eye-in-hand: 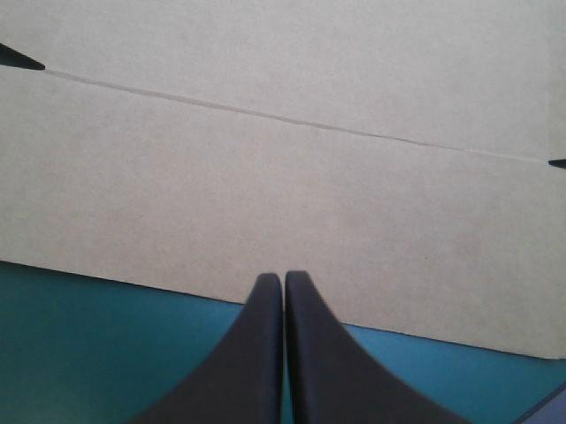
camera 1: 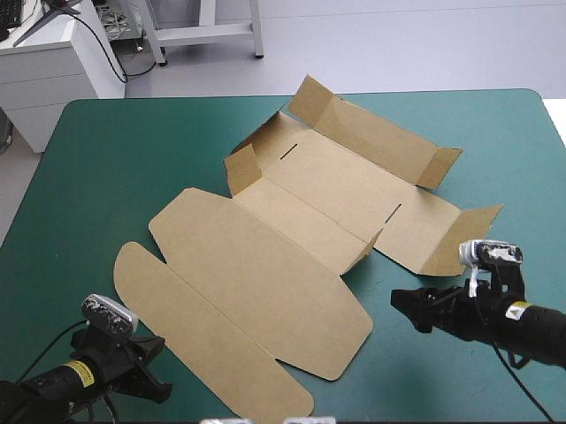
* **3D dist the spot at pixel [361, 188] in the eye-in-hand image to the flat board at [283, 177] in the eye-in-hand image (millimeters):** 41
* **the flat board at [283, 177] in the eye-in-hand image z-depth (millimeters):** 230
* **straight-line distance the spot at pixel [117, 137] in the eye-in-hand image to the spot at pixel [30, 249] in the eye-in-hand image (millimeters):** 69
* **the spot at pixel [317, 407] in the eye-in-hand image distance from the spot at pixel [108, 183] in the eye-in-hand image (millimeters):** 190
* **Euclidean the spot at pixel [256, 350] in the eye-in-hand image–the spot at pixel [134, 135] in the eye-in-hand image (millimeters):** 180
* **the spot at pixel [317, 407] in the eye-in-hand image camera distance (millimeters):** 60
